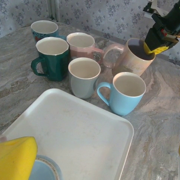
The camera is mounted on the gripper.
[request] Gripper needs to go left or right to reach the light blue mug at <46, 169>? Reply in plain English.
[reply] For alignment with the light blue mug at <46, 169>, the direction of travel is left.
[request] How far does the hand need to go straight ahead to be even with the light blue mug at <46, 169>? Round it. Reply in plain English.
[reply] The remaining forward travel before the fingers are even with the light blue mug at <46, 169> is 8 centimeters.
